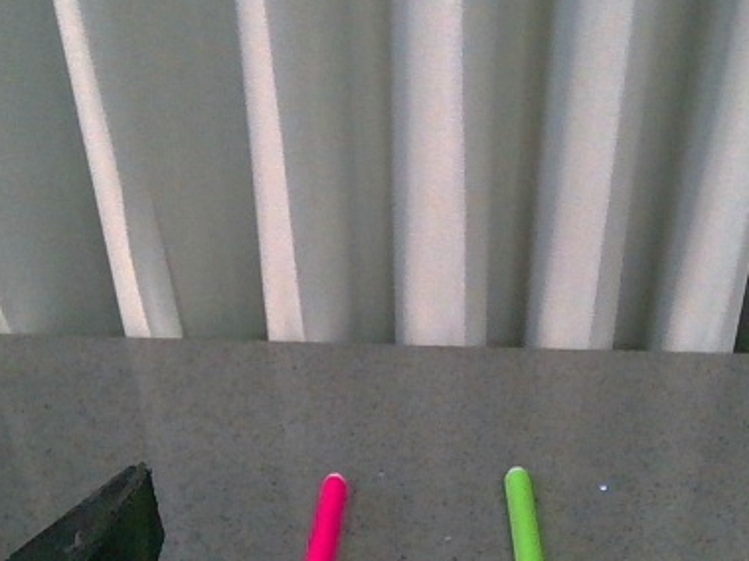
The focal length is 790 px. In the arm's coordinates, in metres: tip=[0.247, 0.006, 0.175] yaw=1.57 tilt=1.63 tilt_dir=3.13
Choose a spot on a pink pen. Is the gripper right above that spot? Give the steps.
Pink pen: pixel (321, 548)
Going straight down, the gripper lands: below the image
Offset right in the image: about -0.061 m
Offset up in the image: about 0.254 m
Image right, in the arm's axes = (cos(yaw), sin(yaw)) = (cos(1.57), sin(1.57)) = (0.001, 1.000)
Image up, in the arm's axes = (-sin(yaw), cos(yaw)) = (-1.000, 0.001)
Move = offset right * image right + offset up * image up = -0.061 * (0.001, 1.000) + 0.254 * (-1.000, 0.001) = (-0.254, -0.061) m
Target = tip + move = (0.247, 0.006) + (-0.254, -0.061) = (-0.007, -0.055) m
Length of the move = sqrt((-0.254)^2 + (-0.061)^2) = 0.261 m
Lined up (within 0.02 m)? 0.261 >= 0.02, so no
